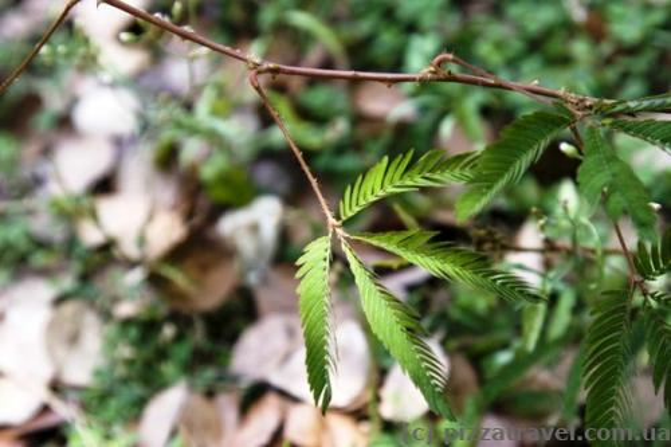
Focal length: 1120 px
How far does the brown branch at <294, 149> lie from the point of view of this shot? Depth: 29.5 centimetres.
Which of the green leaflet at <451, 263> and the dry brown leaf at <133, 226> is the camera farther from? The dry brown leaf, I'd say.
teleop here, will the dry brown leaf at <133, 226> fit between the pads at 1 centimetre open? Nope.
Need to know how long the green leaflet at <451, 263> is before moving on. I'd guess 5.0 centimetres.
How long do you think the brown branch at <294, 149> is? around 4.5 centimetres
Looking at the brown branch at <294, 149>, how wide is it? 0.2 centimetres
